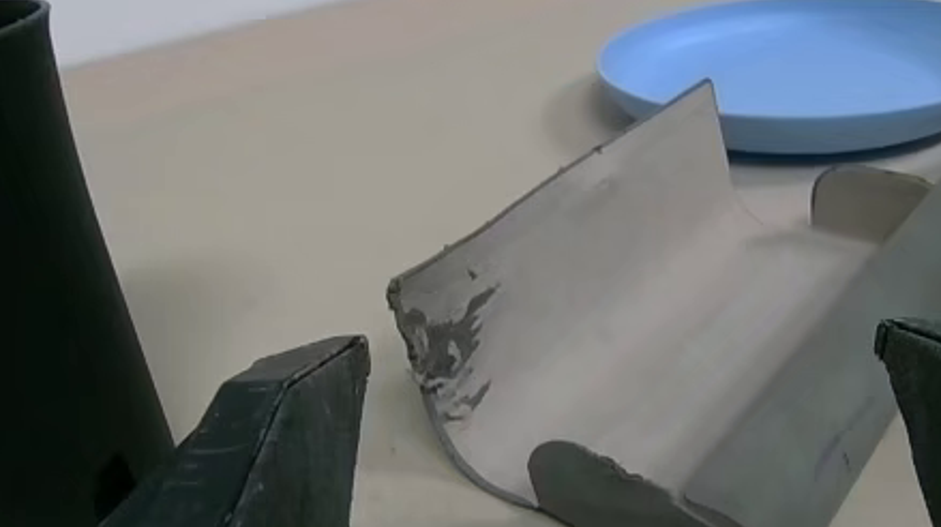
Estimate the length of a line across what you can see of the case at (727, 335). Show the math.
Actual size: about 11.0 cm
Opposite edges: (510, 204), (885, 430)
Apparent size = sqrt((885 - 510)^2 + (430 - 204)^2) = 438 px
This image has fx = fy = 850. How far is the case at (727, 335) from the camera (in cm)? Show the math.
Depth = focal length * actual size / apparent size = 850 * 11.0 / 438 = 21.3 cm
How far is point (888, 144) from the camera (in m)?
0.34
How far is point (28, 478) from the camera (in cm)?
18.0
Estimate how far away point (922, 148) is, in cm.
34.6
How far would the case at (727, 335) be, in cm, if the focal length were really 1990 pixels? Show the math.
Depth = focal length * actual size / apparent size = 1990 * 11.0 / 438 = 50.0 cm
